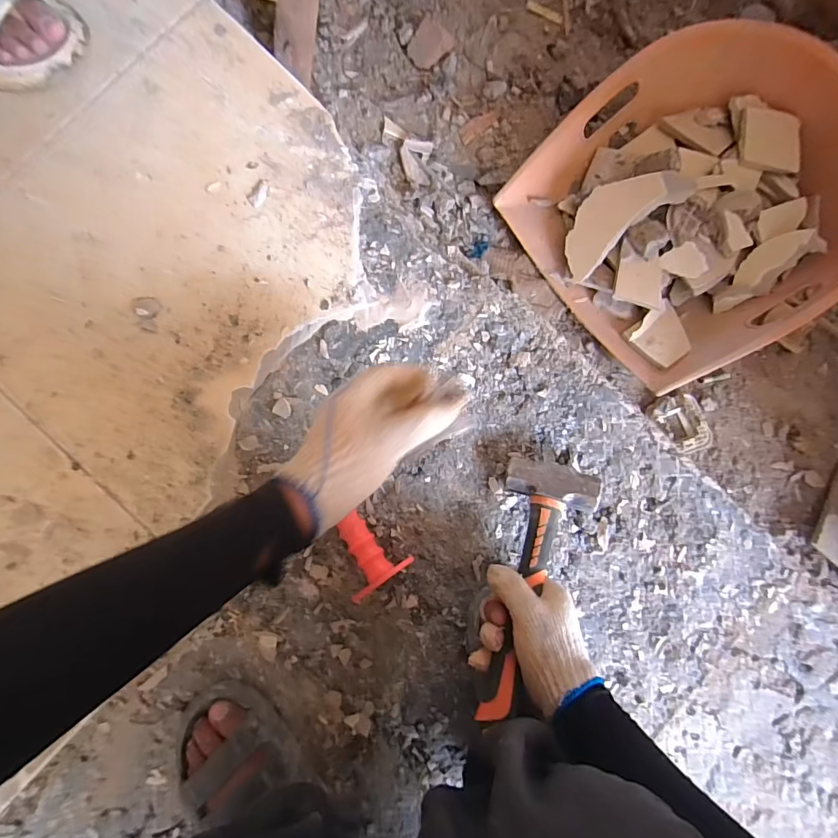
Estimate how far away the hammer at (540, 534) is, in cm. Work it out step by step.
Edge pixels: (554, 462), (519, 713)
Physical size across the view ≈ 26.4 cm
Size in the image = √((554 - 519)² + (713 - 462)²) = 253 px
Focal length ≈ 440 px
Distance from the camera = focal length × physical size / size in the image = 440 × 26.4 / 253 = 45.9 cm
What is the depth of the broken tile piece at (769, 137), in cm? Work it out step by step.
Edge pixels: (769, 108), (769, 171)
Physical size across the view ≈ 8.4 cm
Size in the image = 171 - 108 = 63 px
Distance from the camera = focal length × physical size / size in the image = 440 × 8.4 / 63 = 58.7 cm
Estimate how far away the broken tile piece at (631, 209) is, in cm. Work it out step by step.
Edge pixels: (571, 280), (694, 181)
Physical size across the view ≈ 21.6 cm
Size in the image = √((694 - 571)² + (280 - 181)²) = 158 px
Distance from the camera = focal length × physical size / size in the image = 440 × 21.6 / 158 = 60.2 cm
